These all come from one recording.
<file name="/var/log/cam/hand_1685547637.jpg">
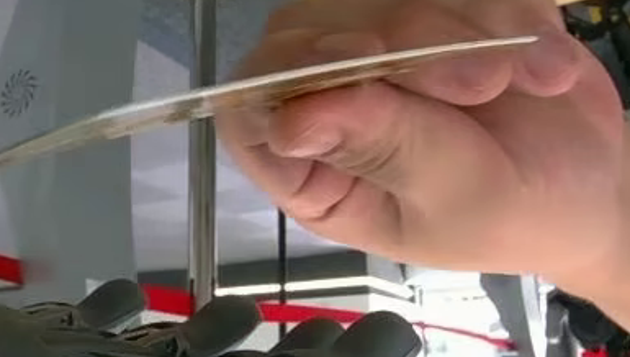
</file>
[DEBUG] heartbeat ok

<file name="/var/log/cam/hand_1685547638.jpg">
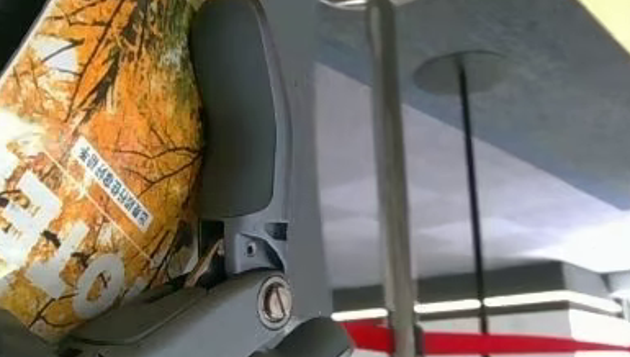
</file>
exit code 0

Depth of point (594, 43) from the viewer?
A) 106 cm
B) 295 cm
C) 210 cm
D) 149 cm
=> C
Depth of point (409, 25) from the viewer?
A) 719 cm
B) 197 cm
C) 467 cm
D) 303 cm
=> B
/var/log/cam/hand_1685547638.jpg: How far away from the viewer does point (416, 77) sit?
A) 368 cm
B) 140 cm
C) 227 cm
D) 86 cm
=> C
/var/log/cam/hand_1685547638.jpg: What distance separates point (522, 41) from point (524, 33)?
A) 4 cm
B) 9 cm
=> A
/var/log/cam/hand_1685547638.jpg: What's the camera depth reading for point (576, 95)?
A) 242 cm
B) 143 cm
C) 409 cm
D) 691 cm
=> A
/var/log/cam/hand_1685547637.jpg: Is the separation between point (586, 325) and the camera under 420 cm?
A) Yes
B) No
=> A
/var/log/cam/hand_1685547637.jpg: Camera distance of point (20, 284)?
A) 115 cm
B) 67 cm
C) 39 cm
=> A
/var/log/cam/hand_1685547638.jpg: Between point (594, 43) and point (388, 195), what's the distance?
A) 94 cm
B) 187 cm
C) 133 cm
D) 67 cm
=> A
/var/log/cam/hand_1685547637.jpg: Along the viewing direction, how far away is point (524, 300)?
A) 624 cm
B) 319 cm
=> B
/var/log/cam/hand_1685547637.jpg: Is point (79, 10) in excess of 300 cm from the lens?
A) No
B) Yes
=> A
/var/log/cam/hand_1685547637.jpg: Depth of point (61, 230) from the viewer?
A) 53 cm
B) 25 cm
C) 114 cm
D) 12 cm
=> C
